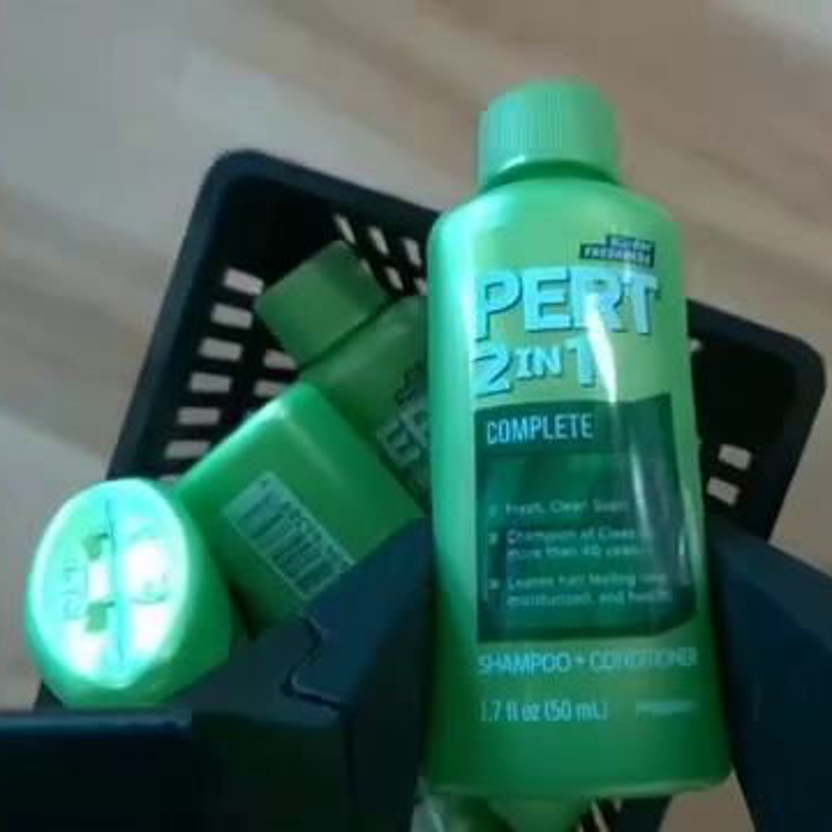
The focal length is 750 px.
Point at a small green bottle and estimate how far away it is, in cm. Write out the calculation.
Position in the image: (130, 622)
Endpoints: (27, 643), (207, 553)
Size in the image = √((207 - 27)² + (643 - 553)²) = 201 px
Actual size ≈ 2.7 cm
Depth = focal length · actual size / size in the image = 750 · 2.7 / 201 = 10.1 cm
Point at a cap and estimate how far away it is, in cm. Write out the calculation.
Position in the image: (546, 123)
Endpoints: (478, 137), (616, 127)
Size in the image = √((616 - 478)² + (137 - 127)²) = 138 px
Actual size ≈ 2.0 cm
Depth = focal length · actual size / size in the image = 750 · 2.0 / 138 = 10.9 cm
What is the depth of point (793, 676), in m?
0.072
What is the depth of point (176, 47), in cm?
17.7
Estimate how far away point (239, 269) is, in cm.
13.4
